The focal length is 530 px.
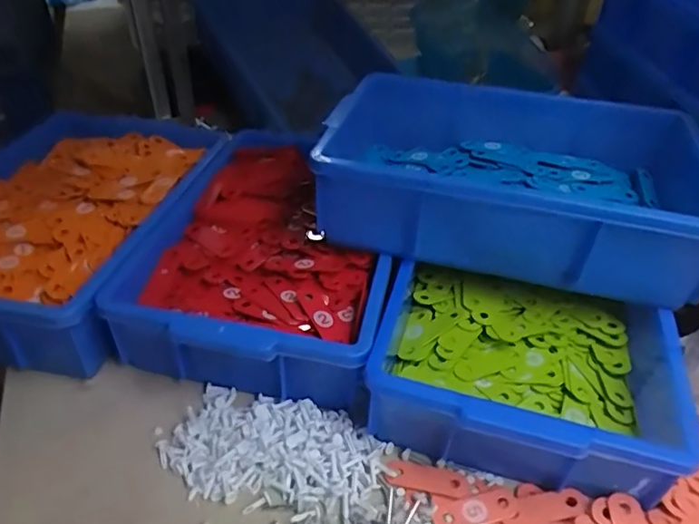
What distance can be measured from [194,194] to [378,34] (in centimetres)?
70.5

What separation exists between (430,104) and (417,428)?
0.377 metres

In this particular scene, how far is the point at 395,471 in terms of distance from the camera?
1.458ft

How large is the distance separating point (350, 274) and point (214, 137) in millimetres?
285

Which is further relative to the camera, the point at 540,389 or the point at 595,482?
the point at 540,389

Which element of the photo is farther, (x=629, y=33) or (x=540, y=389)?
(x=629, y=33)

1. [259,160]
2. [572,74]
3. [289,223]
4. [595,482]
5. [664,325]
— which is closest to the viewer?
[595,482]

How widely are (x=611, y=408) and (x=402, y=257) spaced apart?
0.230m

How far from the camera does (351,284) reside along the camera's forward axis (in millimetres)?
515

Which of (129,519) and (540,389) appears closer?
(129,519)

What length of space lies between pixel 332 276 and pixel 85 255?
0.815 feet

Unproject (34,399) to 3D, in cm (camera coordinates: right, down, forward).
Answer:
(-28.5, 12.5, 48.2)

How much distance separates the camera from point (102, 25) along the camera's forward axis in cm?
89.5

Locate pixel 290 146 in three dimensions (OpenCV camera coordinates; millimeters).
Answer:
(-74, -146, 670)

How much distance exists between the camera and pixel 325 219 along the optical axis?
513mm

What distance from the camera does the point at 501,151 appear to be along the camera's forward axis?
0.627 m

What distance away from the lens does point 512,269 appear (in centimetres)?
49.8

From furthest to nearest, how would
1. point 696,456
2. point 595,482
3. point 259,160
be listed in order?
point 259,160 > point 595,482 > point 696,456

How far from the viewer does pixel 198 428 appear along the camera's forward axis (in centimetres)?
45.5

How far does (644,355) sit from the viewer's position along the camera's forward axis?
48.2 centimetres

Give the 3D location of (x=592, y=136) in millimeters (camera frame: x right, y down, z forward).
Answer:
(281, -145, 614)

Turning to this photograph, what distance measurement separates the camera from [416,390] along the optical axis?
39.7cm
